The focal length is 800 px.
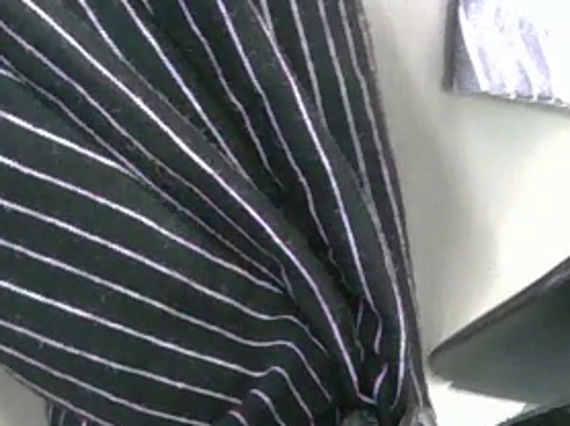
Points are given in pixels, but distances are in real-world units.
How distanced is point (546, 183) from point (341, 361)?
10.0 centimetres

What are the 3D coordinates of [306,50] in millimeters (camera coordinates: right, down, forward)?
(4, -29, 151)

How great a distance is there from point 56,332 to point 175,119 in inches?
1.50

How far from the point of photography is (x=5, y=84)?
0.405ft

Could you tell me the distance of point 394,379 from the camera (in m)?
0.14

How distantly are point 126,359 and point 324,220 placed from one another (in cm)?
4.1

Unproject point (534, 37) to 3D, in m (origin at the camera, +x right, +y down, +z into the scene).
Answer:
(0.058, -0.041, 0.188)

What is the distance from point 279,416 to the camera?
13.9cm

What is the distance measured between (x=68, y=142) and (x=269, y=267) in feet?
0.12

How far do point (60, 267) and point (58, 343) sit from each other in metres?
0.01

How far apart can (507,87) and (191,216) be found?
88 millimetres

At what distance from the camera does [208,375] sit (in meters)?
0.14

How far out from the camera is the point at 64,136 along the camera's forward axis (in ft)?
0.41

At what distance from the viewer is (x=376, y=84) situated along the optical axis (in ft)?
0.52

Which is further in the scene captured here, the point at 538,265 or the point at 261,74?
the point at 538,265

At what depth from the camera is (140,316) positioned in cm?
13.2

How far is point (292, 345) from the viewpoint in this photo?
0.14 m

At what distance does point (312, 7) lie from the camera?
5.94 inches

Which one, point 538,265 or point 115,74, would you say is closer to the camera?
point 115,74

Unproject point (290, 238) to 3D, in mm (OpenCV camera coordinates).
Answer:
(1, 5, 137)
